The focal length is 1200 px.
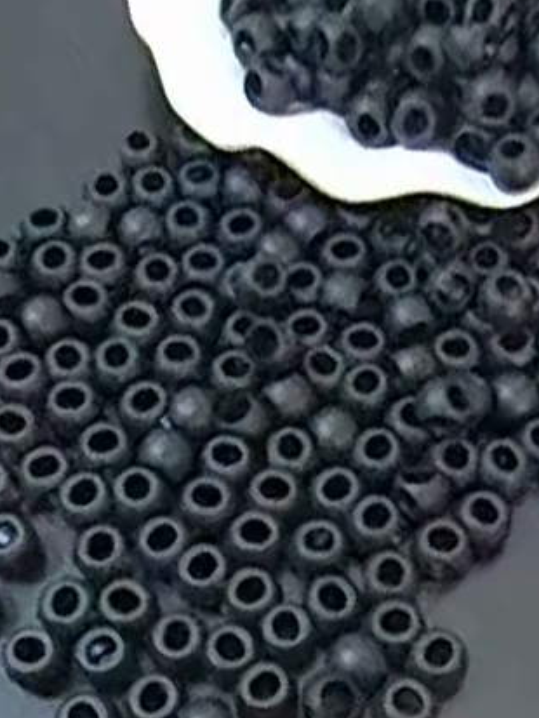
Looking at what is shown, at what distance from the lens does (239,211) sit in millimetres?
362

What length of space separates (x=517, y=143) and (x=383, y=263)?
0.049 m

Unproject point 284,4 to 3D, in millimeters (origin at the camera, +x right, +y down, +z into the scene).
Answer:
(5, -105, 387)

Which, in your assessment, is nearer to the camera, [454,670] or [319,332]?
[454,670]

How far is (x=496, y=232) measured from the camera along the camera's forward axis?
1.161 feet

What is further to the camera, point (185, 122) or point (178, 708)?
point (185, 122)

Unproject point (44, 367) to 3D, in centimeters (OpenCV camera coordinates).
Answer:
(-6.1, 0.3, 33.5)

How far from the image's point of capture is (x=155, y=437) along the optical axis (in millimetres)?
322

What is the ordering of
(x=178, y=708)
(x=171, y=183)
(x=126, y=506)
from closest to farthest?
(x=178, y=708), (x=126, y=506), (x=171, y=183)

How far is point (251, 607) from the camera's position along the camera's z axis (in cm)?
29.6

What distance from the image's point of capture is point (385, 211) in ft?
1.171

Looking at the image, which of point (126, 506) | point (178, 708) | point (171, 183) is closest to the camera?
point (178, 708)

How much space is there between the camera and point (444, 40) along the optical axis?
0.358m

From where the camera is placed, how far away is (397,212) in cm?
35.3

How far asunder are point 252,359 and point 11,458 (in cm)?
6.9

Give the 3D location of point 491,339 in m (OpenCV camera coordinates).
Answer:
(0.062, -0.005, 0.337)

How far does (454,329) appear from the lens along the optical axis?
0.338 m

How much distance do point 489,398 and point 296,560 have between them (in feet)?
0.231

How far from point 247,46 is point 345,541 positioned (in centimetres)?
16.1

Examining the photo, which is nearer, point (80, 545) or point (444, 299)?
point (80, 545)

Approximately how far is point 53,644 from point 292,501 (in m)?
0.070

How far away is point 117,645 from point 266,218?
13.5 cm

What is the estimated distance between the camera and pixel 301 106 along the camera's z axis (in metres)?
0.381
